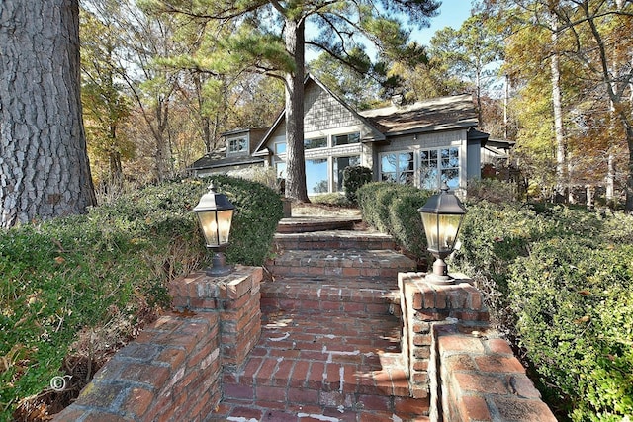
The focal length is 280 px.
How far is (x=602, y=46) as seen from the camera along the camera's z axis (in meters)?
7.03

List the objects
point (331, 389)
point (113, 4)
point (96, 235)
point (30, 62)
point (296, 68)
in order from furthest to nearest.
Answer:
point (113, 4)
point (296, 68)
point (30, 62)
point (331, 389)
point (96, 235)

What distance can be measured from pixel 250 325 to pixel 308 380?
63cm

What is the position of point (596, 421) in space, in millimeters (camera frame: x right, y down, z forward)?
(1256, 944, 1272)

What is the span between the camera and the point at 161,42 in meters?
14.5

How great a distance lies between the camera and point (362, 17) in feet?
26.9

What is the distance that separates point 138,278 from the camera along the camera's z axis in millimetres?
1857

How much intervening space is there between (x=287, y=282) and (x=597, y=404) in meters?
2.68

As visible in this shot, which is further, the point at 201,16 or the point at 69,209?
the point at 201,16

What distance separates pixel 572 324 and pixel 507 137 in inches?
875

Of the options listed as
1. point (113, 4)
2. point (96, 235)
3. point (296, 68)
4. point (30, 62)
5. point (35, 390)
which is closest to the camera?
point (35, 390)

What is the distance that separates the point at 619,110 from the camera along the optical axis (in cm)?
715

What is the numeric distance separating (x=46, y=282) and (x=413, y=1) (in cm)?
963

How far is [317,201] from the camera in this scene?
1166cm

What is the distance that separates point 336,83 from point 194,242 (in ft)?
53.3

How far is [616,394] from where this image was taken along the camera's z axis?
1216mm

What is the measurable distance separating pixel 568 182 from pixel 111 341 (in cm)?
1249

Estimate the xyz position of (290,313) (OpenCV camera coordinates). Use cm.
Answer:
(-27, 108, 298)

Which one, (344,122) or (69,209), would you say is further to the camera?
(344,122)

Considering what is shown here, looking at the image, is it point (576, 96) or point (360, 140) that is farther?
point (360, 140)

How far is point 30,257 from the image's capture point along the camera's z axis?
130 centimetres

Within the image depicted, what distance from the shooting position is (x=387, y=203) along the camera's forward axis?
482cm

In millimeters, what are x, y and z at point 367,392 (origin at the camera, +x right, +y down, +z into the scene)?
(344, 1230, 1921)
